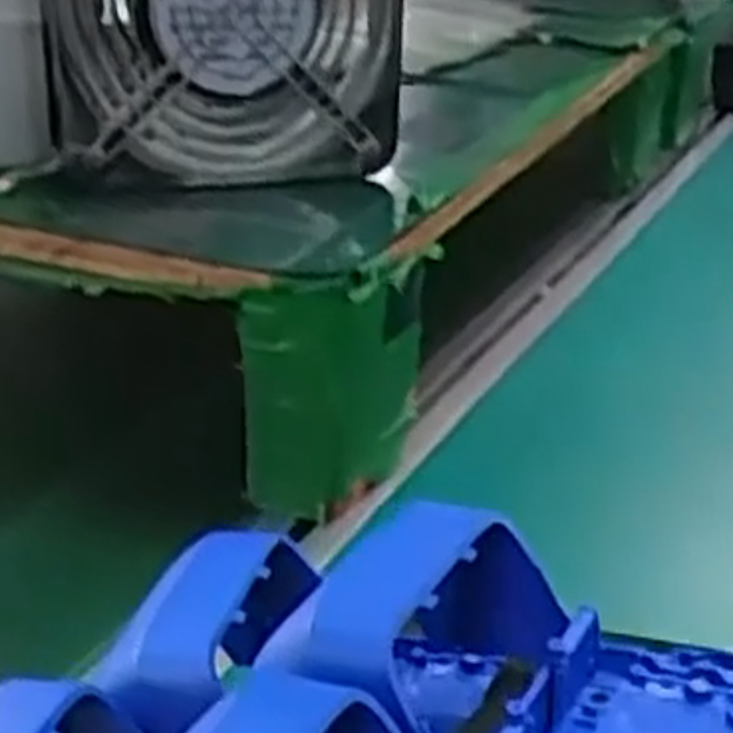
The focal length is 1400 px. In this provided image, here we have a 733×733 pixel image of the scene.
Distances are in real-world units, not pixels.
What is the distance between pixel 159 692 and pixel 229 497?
8.67 inches

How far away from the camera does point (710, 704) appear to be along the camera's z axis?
360 mm

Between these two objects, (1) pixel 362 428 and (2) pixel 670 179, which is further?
(2) pixel 670 179

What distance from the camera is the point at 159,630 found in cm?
37.9

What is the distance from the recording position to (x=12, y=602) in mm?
578

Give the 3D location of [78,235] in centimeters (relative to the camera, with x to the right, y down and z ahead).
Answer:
(-11.3, -5.1, 55.6)

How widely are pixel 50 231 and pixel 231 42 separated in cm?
11.1

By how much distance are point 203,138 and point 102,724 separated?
12.13 inches

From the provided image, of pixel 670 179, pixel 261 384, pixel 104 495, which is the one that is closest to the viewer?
pixel 261 384

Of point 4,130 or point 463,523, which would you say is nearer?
point 463,523

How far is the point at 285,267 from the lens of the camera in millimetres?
538

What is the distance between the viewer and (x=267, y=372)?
54.0 cm

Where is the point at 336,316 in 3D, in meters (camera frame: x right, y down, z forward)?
(-0.011, -0.019, 0.529)

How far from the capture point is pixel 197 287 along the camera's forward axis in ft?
1.745

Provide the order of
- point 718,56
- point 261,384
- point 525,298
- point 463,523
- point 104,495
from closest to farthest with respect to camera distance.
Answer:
1. point 463,523
2. point 261,384
3. point 104,495
4. point 525,298
5. point 718,56

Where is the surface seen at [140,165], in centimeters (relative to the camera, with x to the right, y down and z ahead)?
(-9.6, -8.5, 60.2)

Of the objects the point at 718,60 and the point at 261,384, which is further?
the point at 718,60

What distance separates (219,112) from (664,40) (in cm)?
46.8

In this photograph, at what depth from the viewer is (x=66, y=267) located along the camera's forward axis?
0.554 meters

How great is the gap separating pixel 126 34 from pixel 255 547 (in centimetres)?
26.6

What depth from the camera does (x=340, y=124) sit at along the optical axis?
621 mm

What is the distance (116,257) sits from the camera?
0.547 meters

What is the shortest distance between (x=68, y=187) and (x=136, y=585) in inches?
6.65
